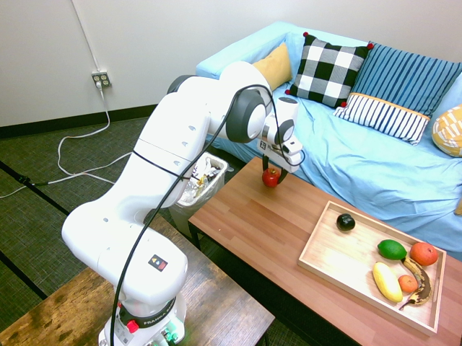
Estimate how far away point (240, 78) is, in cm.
61.2
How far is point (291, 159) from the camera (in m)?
1.02
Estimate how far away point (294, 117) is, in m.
0.97
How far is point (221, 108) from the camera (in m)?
0.54
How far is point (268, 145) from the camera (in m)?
1.11
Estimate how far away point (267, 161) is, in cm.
116.4
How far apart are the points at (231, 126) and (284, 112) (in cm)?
44.2
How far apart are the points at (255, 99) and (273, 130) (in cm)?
37.9
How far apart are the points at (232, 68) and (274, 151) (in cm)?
51.3
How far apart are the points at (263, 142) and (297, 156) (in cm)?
16.2
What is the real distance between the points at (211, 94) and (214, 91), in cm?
0.7
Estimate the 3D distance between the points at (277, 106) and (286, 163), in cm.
21.9
